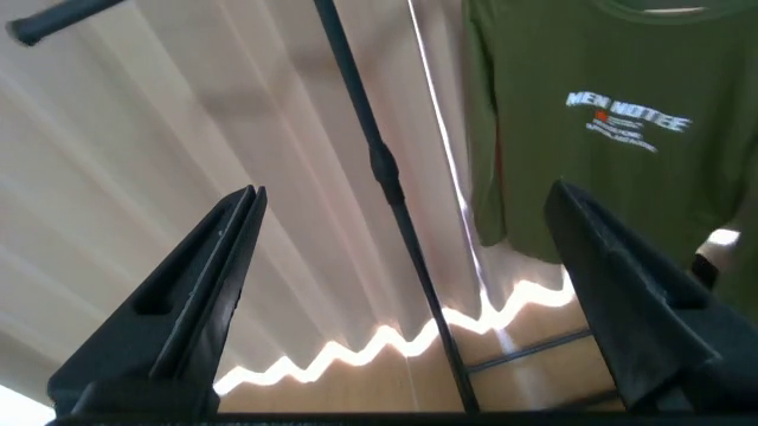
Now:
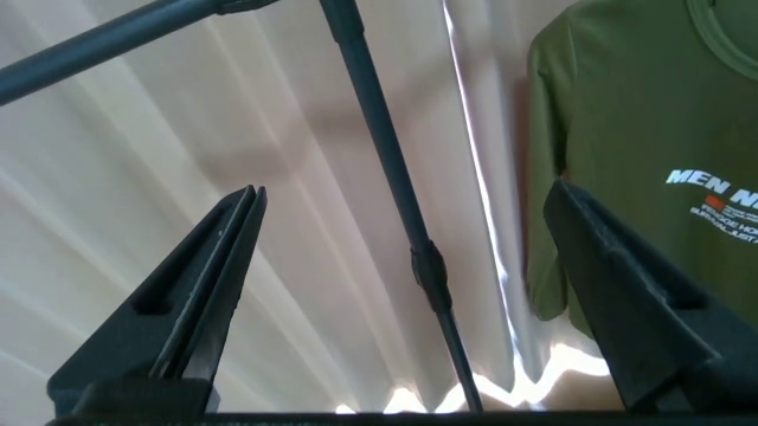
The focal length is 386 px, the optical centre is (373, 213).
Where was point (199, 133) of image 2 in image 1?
[200, 72]
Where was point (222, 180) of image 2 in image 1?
[219, 114]
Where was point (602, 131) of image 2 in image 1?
[523, 65]
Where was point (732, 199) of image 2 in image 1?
[611, 110]
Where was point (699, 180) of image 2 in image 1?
[588, 99]
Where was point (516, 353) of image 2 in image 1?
[482, 284]
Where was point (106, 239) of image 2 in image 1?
[123, 168]
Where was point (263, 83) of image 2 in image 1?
[252, 29]
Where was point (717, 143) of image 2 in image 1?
[597, 66]
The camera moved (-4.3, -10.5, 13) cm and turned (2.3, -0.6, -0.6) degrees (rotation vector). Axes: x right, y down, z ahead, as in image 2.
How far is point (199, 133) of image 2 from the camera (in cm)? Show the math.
Match in image 1: (200, 72)
Lens distortion: small
With the camera's turn undone = (200, 72) rotated by (-2.3, 0.6, 0.6) degrees = (209, 88)
Parallax in y = 88 - 133 = -45 px
Pixels from centre = 88 - 213 = -125 px
Depth = (focal length * move down - pixels from centre * move ahead) / parallax = (386 * (-10.5) - (-125) * 13) / (-45) = (-4053 - (-1625)) / (-45) = -2428 / (-45) = 54.0 cm
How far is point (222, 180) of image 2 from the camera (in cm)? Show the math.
Match in image 1: (219, 114)
Lens distortion: small
With the camera's turn undone = (219, 114) rotated by (-2.3, 0.6, 0.6) degrees = (226, 129)
Parallax in y = 129 - 180 = -51 px
Pixels from centre = 129 - 213 = -84 px
Depth = (focal length * move down - pixels from centre * move ahead) / parallax = (386 * (-10.5) - (-84) * 13) / (-51) = (-4053 - (-1092)) / (-51) = -2961 / (-51) = 58.1 cm
